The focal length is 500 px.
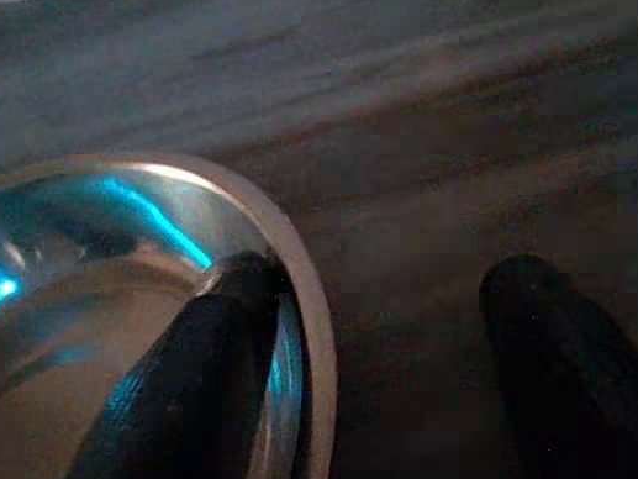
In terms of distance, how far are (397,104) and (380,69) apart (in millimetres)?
19

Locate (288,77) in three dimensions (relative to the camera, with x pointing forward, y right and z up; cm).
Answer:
(17.5, -1.1, 5.6)

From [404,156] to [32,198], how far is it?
101 mm

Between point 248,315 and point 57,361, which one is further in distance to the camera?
point 57,361

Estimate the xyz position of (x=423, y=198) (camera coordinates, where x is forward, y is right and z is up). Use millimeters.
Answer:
(126, 27, 10)

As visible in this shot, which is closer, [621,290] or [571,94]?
[621,290]

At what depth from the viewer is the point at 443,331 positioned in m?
0.100

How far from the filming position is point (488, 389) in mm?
89

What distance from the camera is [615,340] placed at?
6.6 centimetres

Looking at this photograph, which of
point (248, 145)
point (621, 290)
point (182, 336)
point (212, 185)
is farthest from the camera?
point (248, 145)

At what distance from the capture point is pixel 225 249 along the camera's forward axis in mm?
125

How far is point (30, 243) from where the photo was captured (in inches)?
5.58

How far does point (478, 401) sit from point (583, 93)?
0.307 ft

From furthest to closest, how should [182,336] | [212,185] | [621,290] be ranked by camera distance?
[212,185] → [621,290] → [182,336]

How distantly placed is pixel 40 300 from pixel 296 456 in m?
0.109

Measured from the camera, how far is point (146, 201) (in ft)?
0.432

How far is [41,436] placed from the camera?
0.126m

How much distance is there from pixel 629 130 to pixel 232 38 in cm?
14.7

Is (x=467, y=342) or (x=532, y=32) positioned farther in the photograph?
(x=532, y=32)

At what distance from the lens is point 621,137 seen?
120 mm

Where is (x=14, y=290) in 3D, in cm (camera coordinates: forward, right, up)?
(14.5, -8.6, -1.5)

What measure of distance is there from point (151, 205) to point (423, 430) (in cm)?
8.7

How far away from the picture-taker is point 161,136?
0.166 metres
